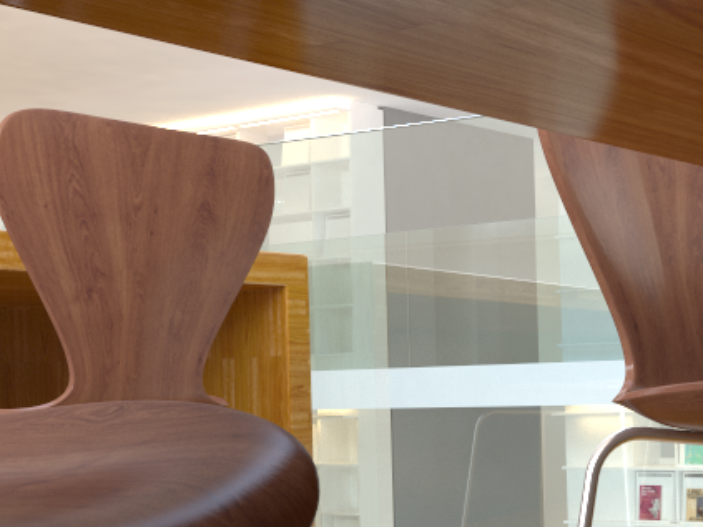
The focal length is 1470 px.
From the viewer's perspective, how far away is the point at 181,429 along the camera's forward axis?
60cm

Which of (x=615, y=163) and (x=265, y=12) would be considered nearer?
(x=265, y=12)

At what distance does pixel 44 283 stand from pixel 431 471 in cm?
84

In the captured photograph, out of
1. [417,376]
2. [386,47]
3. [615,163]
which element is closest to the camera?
[386,47]

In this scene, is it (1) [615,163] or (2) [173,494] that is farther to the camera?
(1) [615,163]

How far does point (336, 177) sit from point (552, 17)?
1.73 metres

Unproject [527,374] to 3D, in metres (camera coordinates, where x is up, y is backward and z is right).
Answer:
(-0.16, -2.12, 0.25)

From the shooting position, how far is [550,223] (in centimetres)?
211

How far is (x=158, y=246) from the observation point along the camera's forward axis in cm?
163

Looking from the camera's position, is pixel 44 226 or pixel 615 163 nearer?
pixel 615 163

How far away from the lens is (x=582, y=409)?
6.77 ft

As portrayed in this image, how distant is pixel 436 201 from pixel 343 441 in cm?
40

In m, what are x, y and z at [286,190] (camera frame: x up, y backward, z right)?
(0.11, -2.39, -0.10)

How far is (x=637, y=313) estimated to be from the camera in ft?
4.21

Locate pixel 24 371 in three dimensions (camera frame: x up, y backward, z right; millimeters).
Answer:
(-188, -2601, -555)

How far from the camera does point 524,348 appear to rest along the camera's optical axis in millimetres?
2123

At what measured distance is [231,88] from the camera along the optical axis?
32.0ft

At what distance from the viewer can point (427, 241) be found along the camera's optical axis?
223cm

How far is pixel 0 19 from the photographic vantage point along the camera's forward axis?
8.39 m

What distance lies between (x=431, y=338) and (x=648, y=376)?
950 millimetres

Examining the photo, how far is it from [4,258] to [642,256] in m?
0.86

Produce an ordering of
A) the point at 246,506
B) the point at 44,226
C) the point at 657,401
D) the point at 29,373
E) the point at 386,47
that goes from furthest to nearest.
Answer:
the point at 29,373 > the point at 44,226 > the point at 657,401 > the point at 386,47 > the point at 246,506

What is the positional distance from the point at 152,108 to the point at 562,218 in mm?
8553
